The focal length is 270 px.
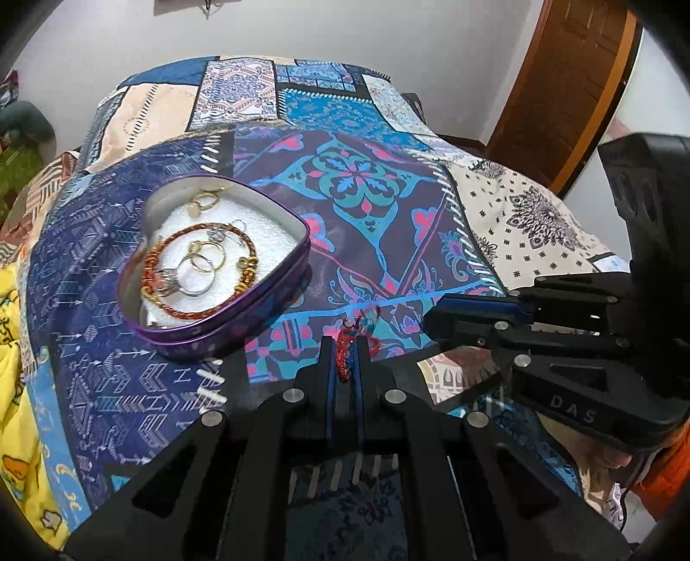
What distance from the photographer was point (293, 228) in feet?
0.441

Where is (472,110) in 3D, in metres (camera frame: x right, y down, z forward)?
(0.961, -1.277, 1.555)

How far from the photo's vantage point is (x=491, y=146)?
1.732 m

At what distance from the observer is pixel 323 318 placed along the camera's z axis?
13.9 centimetres

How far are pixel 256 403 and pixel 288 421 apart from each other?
4.1 cm

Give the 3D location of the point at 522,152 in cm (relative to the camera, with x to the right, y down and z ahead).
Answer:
(128.9, -92.2, 146.8)

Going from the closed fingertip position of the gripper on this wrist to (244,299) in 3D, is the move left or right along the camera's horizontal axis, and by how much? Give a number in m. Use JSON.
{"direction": "left", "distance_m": 0.042}

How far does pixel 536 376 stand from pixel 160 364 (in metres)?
0.161

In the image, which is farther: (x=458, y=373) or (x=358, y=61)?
(x=358, y=61)

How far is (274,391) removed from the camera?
0.108 metres

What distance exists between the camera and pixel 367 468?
0.316 feet

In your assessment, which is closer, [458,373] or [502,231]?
[458,373]

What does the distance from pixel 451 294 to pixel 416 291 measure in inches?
1.00

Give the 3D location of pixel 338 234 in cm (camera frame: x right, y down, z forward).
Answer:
(-0.5, -2.8, 17.3)

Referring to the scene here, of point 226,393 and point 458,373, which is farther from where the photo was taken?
point 458,373

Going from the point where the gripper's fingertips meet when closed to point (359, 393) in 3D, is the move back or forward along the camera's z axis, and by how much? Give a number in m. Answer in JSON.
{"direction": "back", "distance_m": 0.047}

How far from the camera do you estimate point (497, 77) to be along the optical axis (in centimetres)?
129.9

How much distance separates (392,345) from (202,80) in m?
0.644

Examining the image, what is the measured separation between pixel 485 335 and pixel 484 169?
0.286 metres

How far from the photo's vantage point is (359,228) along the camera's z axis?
0.589 feet

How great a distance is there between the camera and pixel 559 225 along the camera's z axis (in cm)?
20.3

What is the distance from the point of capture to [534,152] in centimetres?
136.4

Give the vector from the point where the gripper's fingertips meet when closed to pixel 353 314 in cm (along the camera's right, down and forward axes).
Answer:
(0.4, -1.4, 1.5)

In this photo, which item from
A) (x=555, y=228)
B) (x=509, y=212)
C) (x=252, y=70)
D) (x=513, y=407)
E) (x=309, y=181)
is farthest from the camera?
(x=252, y=70)

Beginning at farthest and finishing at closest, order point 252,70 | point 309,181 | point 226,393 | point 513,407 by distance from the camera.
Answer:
point 252,70 > point 309,181 > point 513,407 > point 226,393

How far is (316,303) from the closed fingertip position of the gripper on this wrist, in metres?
0.030

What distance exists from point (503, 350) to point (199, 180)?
185 millimetres
